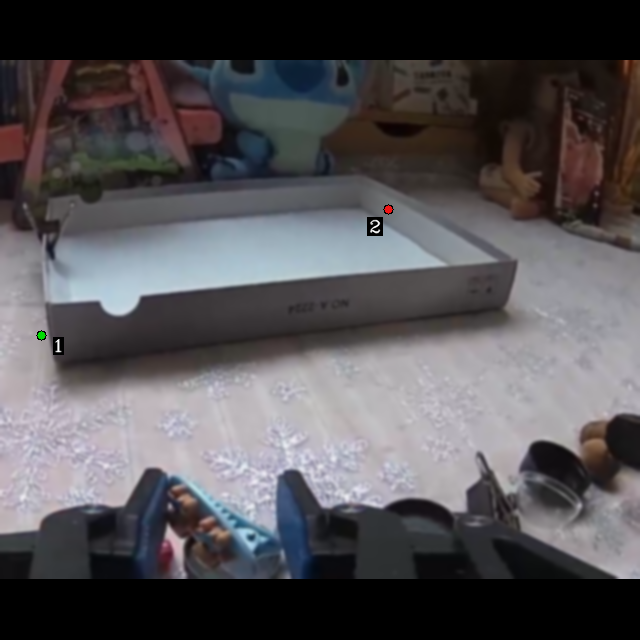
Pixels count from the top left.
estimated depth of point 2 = 20.9 in
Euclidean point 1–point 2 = 13.3 in
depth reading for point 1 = 12.0 in
